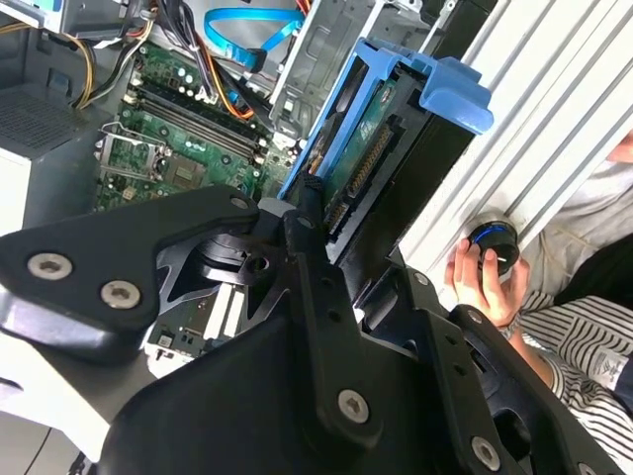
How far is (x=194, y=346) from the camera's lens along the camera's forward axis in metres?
0.421

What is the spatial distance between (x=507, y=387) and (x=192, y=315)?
1.360 feet

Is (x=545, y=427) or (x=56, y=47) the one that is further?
(x=56, y=47)

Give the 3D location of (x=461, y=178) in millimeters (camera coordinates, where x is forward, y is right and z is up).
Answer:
(490, 184, 71)

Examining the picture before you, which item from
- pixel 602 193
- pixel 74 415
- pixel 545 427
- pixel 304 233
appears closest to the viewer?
pixel 74 415

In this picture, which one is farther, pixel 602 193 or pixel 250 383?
pixel 602 193

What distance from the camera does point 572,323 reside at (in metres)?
0.730

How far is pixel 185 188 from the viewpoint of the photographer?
0.476 m

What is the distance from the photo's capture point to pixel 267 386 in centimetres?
6.8

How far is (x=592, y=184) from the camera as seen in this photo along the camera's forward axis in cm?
67.8

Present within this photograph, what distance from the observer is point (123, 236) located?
0.078 metres

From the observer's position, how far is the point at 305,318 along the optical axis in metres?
0.078

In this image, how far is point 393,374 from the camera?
0.083 meters

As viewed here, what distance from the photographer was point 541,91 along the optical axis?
17.21 inches

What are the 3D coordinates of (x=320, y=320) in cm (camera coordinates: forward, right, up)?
(7.8, 0.1, -1.7)

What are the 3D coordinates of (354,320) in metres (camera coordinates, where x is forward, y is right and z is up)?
(0.083, 0.008, -0.018)

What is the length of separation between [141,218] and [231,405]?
0.151 ft

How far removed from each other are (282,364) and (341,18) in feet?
1.336

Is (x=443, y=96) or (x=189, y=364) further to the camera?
(x=443, y=96)

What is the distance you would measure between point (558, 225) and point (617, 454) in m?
0.395

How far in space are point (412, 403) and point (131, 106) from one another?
1.445ft

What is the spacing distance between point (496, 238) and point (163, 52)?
0.435m

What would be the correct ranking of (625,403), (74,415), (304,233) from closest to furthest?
(74,415) < (304,233) < (625,403)
